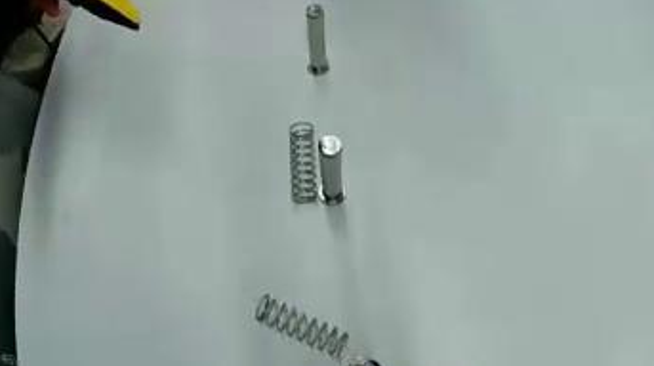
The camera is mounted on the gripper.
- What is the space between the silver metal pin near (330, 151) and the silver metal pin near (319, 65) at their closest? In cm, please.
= 9.3
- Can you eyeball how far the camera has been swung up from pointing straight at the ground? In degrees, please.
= 27
